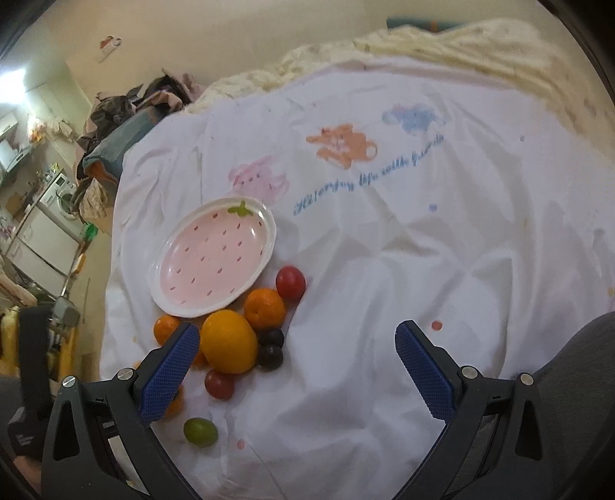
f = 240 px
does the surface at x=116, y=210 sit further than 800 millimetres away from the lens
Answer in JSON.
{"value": false}
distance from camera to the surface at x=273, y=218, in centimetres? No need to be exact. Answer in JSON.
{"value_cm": 31}
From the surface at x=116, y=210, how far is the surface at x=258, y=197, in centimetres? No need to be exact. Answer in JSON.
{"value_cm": 39}
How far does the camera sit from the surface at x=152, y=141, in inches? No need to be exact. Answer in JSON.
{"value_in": 22}
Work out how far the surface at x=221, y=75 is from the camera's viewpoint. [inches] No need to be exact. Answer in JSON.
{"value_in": 44}
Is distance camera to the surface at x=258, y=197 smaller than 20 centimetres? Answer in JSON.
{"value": false}
